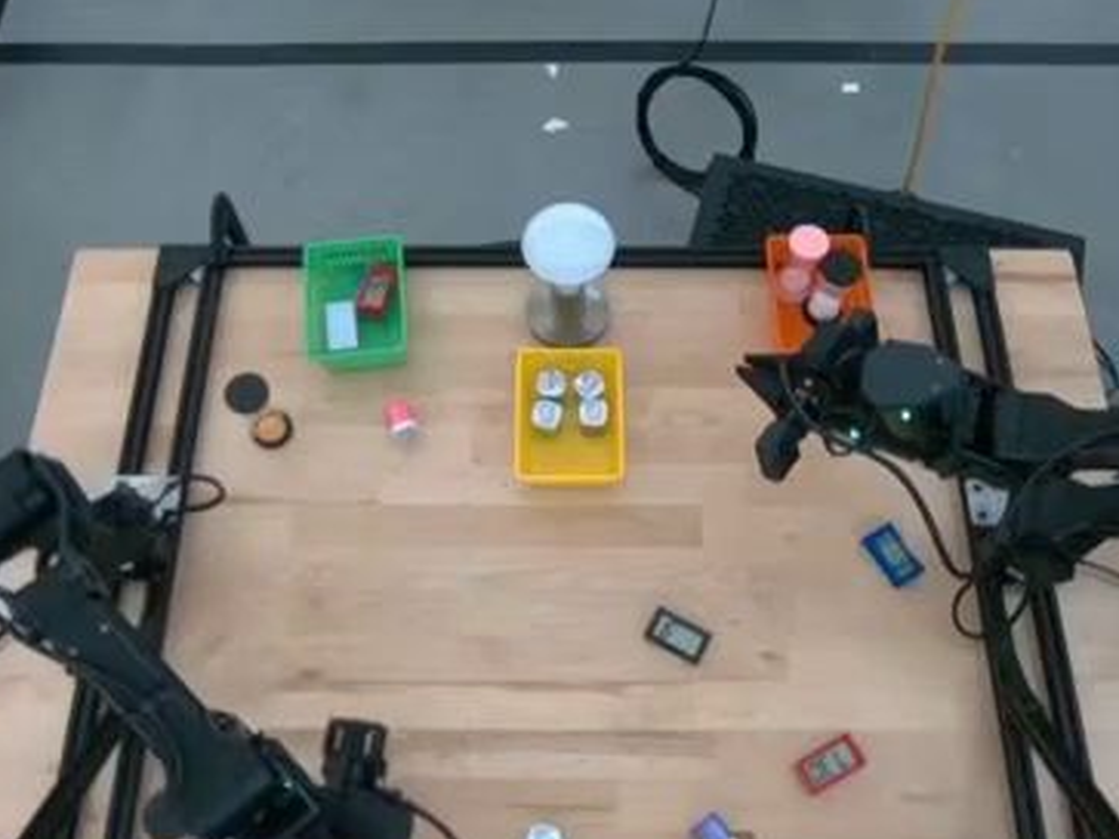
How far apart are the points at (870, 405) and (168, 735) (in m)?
0.605
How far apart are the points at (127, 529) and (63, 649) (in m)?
0.275
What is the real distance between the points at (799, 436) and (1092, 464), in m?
0.228
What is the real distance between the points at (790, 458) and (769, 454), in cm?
2.6
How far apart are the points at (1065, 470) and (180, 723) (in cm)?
69.3
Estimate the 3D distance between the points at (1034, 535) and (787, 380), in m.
0.268
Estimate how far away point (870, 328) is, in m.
0.906
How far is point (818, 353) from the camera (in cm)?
82.7
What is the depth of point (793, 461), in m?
0.870
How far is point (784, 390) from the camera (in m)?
0.879
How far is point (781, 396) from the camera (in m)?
0.878
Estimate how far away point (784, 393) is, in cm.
88.1
